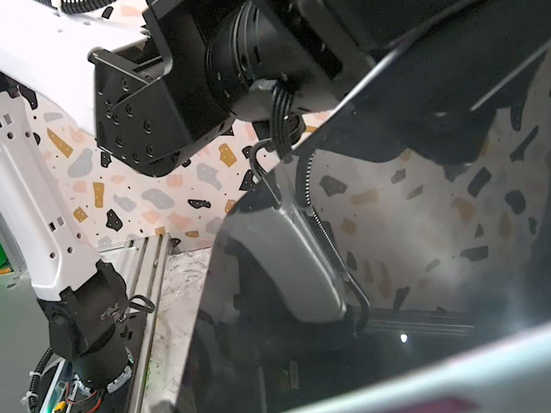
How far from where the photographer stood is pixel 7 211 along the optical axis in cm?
35.9

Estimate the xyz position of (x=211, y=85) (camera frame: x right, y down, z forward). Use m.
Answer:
(-0.034, -0.058, 0.207)

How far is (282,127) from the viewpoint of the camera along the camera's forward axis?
0.570ft

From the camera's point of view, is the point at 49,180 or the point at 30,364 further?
the point at 30,364

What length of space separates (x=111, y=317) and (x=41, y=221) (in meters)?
0.13

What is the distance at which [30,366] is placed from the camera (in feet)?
1.71

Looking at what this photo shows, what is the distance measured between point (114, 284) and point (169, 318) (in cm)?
15.8

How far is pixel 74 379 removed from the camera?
47.8 centimetres

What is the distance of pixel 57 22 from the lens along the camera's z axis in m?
0.23

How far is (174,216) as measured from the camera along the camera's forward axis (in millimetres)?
764

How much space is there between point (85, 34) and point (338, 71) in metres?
0.18

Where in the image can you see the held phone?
(294,359)

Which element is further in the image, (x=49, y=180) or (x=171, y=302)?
(x=171, y=302)

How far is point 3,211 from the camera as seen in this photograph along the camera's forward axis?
14.24 inches

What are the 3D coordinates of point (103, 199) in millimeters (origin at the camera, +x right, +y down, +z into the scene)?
(-323, -12, 727)

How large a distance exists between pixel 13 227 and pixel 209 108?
0.910ft

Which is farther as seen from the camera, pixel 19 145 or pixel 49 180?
pixel 49 180

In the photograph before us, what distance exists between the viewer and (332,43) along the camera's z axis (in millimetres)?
105
